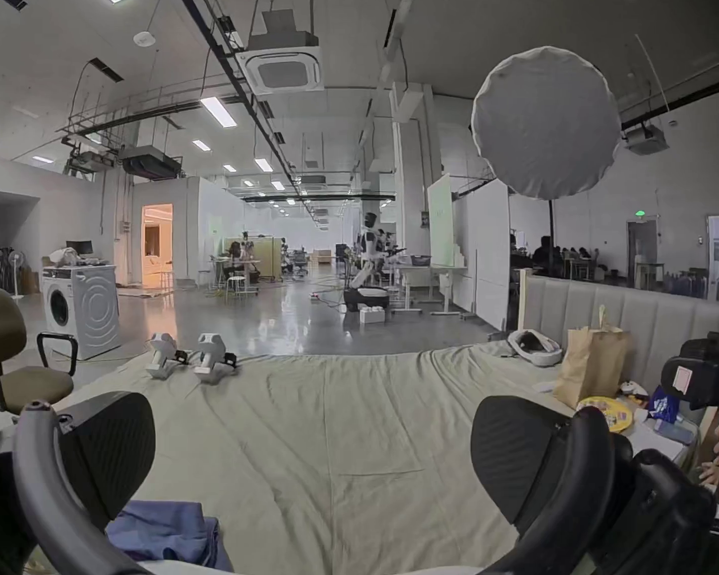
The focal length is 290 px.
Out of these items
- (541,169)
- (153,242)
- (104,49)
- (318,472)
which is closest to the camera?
(318,472)

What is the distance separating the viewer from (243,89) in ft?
11.834

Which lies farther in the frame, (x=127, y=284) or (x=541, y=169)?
(x=127, y=284)

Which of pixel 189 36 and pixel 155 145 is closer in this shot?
pixel 189 36

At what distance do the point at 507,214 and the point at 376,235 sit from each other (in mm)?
2174

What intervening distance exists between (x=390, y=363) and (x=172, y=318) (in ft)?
12.469

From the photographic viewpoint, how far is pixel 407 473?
0.562m

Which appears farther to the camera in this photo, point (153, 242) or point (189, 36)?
point (153, 242)

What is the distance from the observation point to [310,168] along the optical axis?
7615 mm

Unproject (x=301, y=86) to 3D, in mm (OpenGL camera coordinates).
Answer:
(-709, 2741, -3173)

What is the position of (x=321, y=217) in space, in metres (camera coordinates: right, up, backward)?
(-1.009, 1.913, -7.521)

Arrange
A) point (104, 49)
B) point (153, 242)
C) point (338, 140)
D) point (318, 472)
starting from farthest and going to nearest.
1. point (338, 140)
2. point (153, 242)
3. point (104, 49)
4. point (318, 472)

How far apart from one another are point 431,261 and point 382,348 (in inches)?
95.37

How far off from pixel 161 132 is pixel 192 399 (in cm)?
769.7

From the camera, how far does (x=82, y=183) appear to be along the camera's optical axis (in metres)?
4.365

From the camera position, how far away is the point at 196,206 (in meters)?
6.234

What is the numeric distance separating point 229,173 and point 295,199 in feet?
7.000

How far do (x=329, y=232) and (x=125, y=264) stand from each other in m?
5.663

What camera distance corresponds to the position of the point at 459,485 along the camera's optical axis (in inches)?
19.97

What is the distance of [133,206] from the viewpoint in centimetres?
585.0

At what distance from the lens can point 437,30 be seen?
364.0cm

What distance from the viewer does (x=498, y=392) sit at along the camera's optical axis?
918 mm

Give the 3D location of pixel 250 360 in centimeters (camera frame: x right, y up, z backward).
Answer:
(-48.0, -34.0, -120.1)
